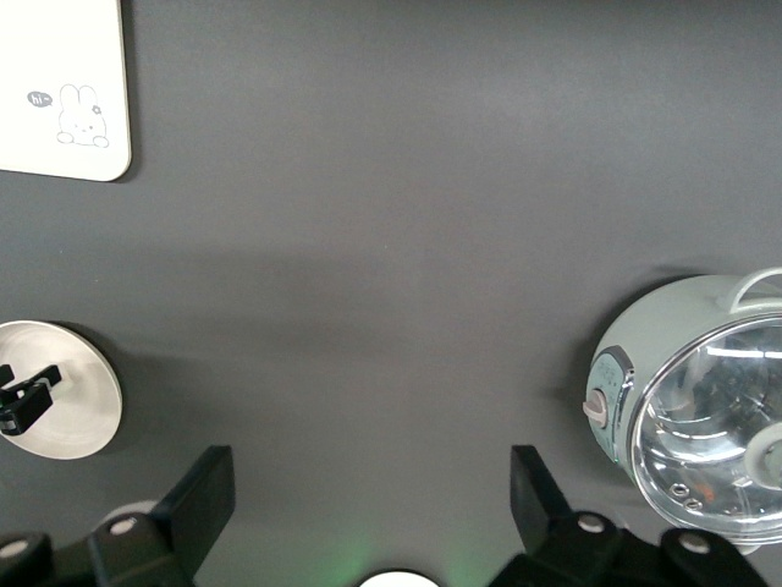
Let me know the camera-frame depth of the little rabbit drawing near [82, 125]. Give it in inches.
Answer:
20.4 inches
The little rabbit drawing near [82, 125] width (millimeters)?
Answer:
47 millimeters
